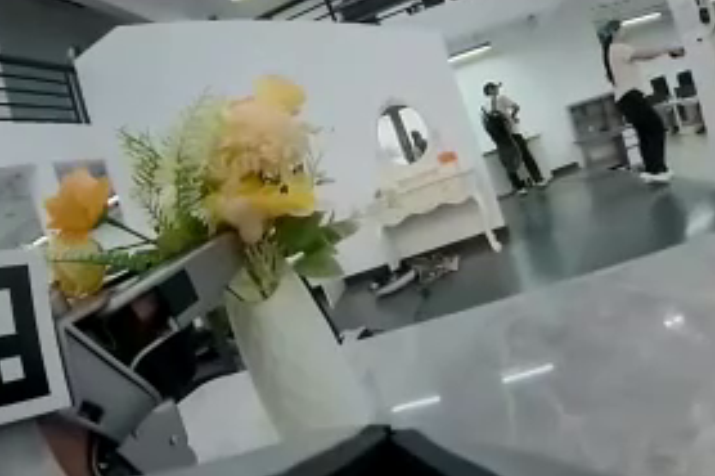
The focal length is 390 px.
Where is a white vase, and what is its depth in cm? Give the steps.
Position in the image: (299, 366)
Edge pixels: (253, 377), (339, 342)
Size in the image = sqrt((339 - 253)^2 + (377 - 342)^2) = 93 px
Physical size ≈ 7.0 cm
Depth = focal length * physical size / size in the image = 390 * 7.0 / 93 = 29.4 cm
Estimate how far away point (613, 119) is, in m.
5.46
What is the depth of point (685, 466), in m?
0.20
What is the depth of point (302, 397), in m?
0.27
